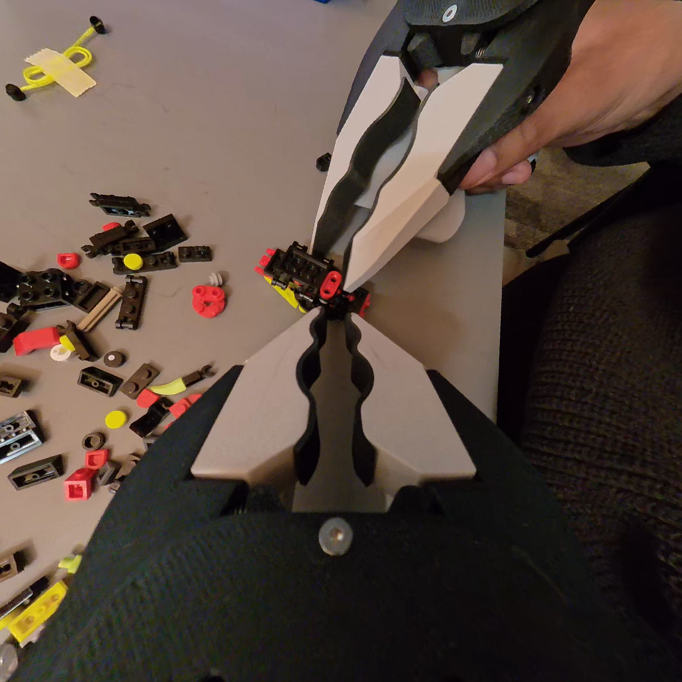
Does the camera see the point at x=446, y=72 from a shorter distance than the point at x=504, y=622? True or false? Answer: false
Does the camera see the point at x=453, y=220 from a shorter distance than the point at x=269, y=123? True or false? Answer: true
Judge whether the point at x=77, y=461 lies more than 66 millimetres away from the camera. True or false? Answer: true
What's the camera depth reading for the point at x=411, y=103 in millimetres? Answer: approx. 137 millimetres
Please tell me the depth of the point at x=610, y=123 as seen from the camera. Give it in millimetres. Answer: approx. 147 millimetres
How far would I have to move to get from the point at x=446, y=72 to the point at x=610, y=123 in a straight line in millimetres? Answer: approx. 90 millimetres
